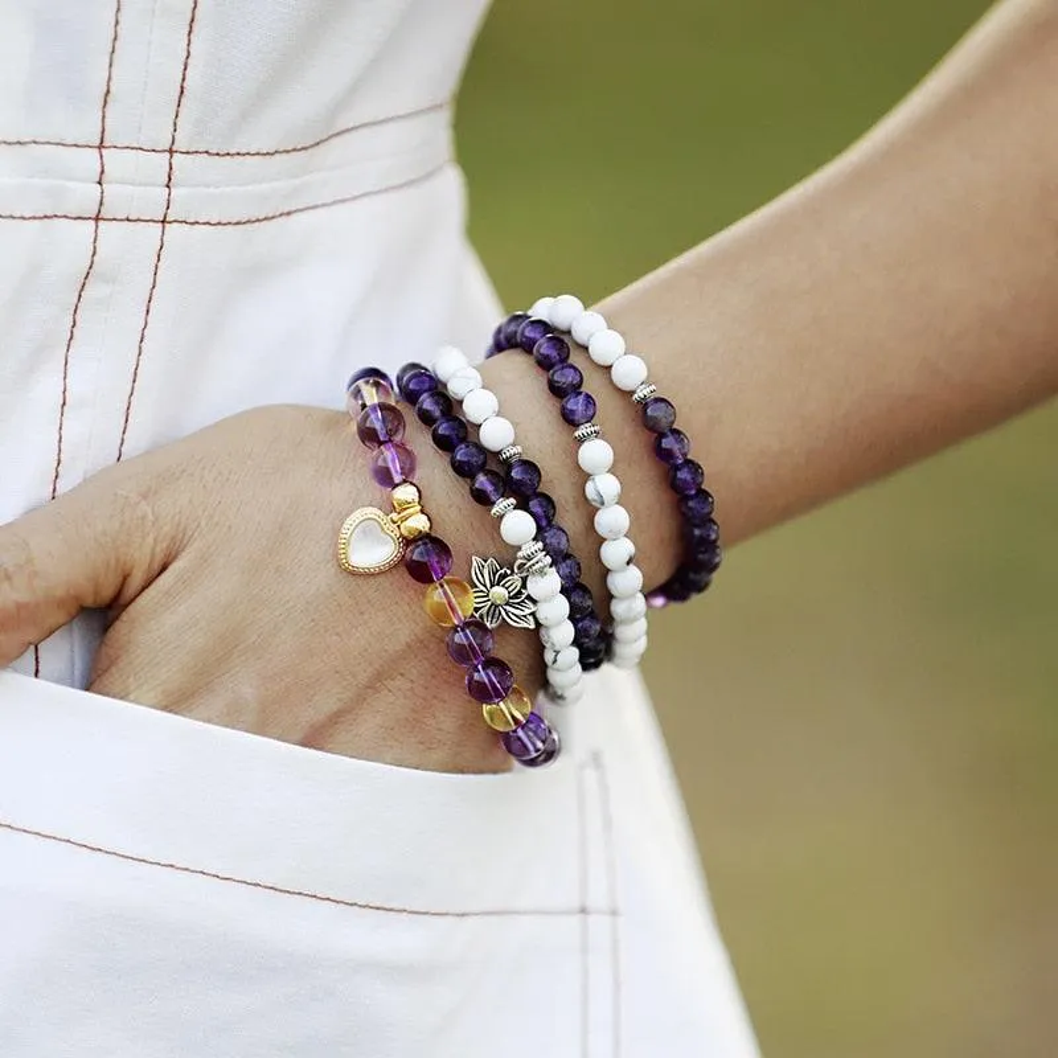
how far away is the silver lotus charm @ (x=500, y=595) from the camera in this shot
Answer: Around 0.366 m
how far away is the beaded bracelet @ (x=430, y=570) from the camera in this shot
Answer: Around 0.359 m
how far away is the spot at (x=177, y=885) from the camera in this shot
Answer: Around 0.345 m
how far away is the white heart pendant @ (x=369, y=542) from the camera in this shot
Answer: Around 0.362 m
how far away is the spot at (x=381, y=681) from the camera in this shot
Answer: Around 0.364 m
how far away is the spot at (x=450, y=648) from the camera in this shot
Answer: Around 0.362 m
